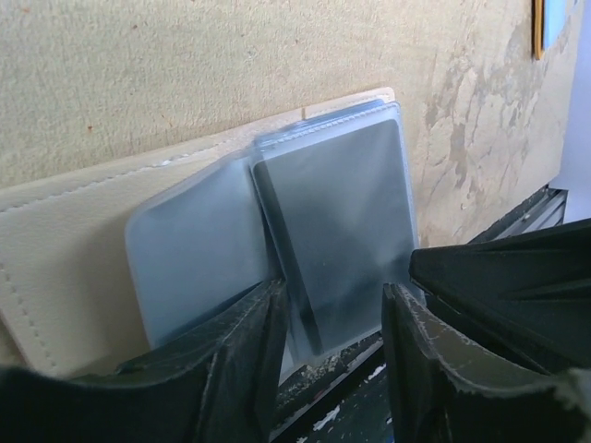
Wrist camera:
Q1. Give the lateral move that would center the gripper on the beige card holder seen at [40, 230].
A1. 6.4 centimeters to the left

Q2. How far away does the beige card holder sit from the point where this was shot?
A2. about 8.9 centimeters

